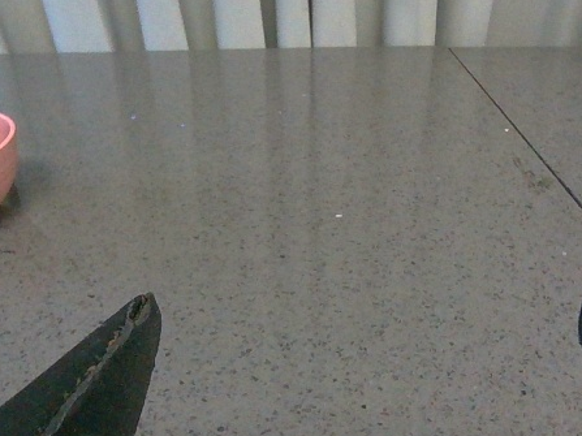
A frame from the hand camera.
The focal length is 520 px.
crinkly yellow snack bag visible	No.
